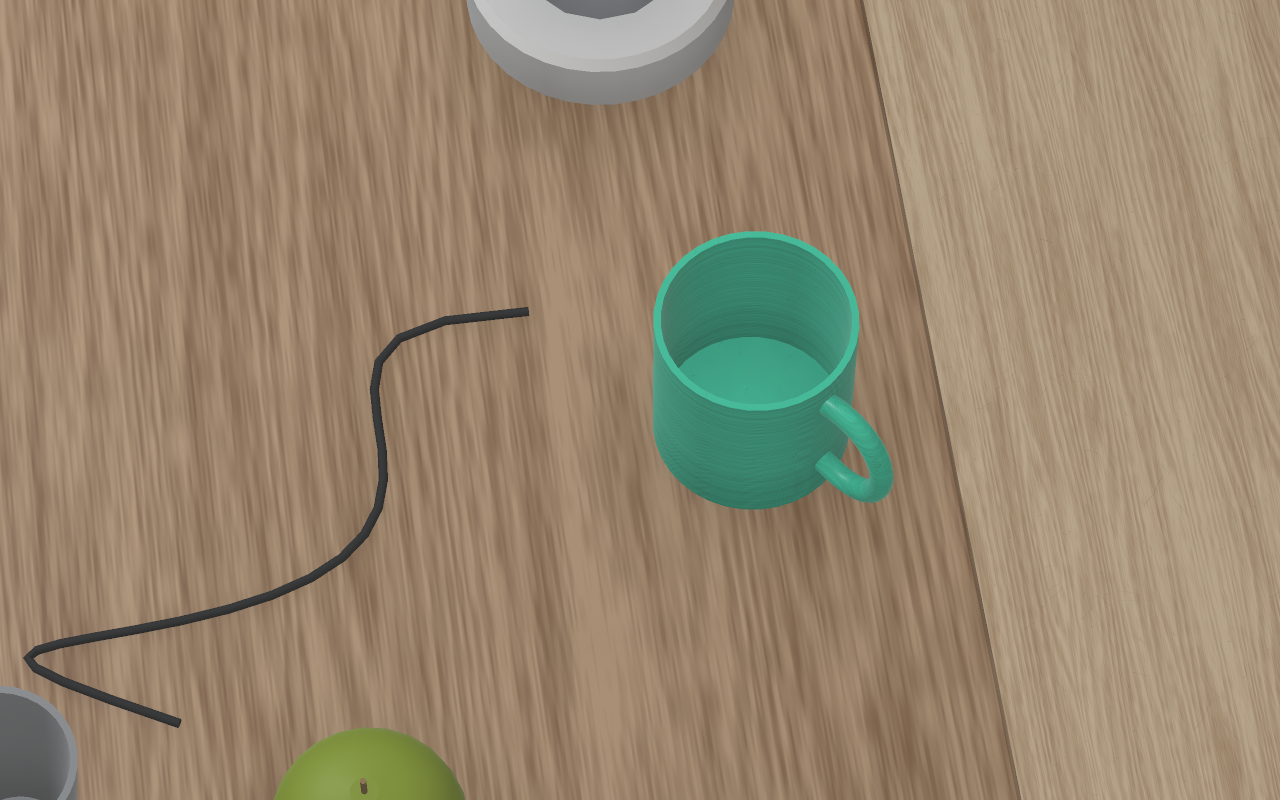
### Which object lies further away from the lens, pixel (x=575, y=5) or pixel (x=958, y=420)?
pixel (x=958, y=420)

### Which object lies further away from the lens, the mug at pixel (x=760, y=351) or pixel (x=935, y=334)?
pixel (x=935, y=334)

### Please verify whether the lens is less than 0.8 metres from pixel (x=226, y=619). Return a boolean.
false

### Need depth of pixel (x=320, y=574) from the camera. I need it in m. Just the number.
1.8

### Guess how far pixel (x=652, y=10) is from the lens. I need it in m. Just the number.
1.9

